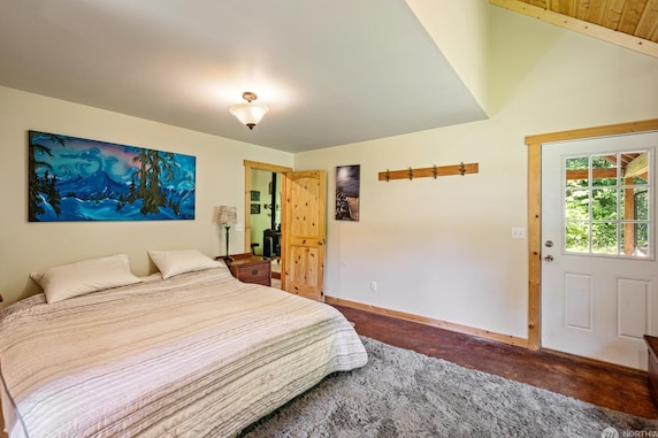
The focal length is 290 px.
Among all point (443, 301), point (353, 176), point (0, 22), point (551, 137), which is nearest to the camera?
point (0, 22)

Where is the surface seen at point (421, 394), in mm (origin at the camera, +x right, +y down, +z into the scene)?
(649, 1244, 2150)

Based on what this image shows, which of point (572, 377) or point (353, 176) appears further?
point (353, 176)

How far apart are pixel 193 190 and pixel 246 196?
2.47 ft

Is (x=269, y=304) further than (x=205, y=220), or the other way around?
(x=205, y=220)

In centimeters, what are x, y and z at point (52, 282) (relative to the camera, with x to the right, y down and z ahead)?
(-217, 49, 224)

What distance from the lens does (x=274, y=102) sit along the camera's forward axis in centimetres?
261

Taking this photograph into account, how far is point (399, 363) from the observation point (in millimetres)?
2574

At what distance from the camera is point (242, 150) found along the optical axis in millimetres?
4064

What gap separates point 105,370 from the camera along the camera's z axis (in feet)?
4.46

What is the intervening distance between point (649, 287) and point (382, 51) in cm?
287

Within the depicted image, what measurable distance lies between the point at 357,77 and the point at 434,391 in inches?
92.9

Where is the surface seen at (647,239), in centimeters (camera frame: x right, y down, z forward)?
(260, 16, 252)

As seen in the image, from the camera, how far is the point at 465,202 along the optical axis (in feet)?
11.0

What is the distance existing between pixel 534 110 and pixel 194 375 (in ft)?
11.8

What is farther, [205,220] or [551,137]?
[205,220]

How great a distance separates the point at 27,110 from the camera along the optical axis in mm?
2350

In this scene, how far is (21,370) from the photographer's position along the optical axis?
135 centimetres

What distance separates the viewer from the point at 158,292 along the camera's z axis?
2.55 meters

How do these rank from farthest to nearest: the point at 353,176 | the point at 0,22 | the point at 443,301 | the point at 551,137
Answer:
the point at 353,176 → the point at 443,301 → the point at 551,137 → the point at 0,22

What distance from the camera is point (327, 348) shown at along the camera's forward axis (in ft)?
7.26

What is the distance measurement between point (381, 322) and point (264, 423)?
2129 millimetres

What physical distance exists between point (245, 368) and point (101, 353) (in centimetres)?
74
